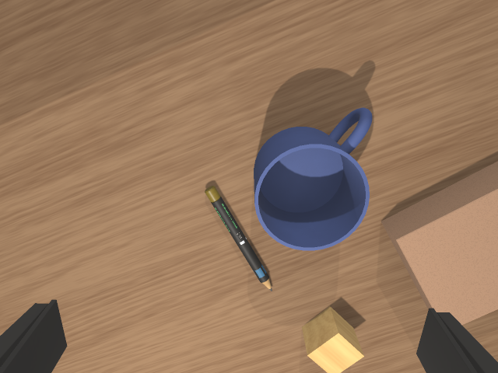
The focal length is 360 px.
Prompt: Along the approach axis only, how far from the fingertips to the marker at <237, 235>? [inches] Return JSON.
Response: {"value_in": 9.9}

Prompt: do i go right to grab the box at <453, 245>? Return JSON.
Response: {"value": true}

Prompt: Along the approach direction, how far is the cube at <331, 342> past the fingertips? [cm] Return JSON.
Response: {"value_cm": 21.5}

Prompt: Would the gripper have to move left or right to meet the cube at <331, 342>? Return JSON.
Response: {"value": "right"}

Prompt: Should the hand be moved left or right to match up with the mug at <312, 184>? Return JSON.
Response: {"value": "right"}

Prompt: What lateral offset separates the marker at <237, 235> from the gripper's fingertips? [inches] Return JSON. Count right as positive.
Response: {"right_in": -0.4}

